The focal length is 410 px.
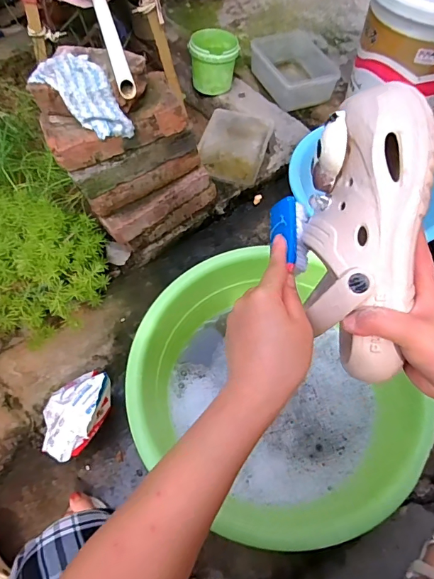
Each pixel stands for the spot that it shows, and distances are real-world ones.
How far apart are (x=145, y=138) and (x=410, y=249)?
54.1cm

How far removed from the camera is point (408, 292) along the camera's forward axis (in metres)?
0.315

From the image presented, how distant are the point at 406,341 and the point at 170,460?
19.0 cm

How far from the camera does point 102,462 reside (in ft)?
2.480

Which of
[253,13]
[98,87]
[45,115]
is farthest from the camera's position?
[253,13]

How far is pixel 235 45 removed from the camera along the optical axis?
42.52 inches

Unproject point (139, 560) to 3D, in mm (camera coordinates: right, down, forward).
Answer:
(-46, 160, 241)

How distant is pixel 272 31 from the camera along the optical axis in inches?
58.51

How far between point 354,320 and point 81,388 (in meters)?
0.544

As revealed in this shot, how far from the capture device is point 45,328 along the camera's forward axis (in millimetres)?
764

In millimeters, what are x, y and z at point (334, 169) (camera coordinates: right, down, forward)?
(95, -98, 331)

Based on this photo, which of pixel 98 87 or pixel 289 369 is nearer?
pixel 289 369

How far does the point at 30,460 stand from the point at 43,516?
10.0 cm

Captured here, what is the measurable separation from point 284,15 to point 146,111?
3.797 ft

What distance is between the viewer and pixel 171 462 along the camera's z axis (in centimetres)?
27.7

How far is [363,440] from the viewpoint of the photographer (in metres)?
0.705

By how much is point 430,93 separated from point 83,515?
3.903ft

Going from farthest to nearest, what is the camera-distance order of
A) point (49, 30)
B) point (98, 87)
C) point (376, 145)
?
point (49, 30) → point (98, 87) → point (376, 145)

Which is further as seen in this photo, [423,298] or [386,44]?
[386,44]

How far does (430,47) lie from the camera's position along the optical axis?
3.082ft

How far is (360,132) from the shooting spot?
312 millimetres

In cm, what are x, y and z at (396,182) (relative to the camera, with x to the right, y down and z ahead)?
(13.1, -7.9, 29.9)

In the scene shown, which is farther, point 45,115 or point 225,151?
point 225,151
